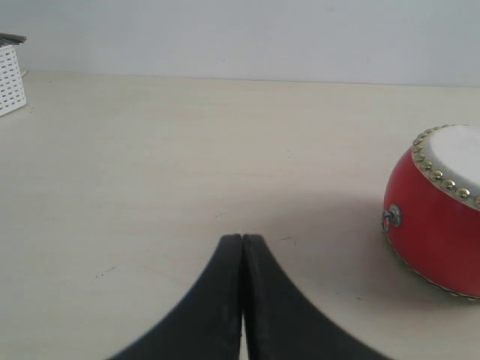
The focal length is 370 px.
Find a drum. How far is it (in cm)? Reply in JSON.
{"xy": [439, 214], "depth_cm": 27.6}
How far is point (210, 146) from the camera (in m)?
0.484
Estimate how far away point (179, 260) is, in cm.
33.1
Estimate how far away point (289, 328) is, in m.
0.068
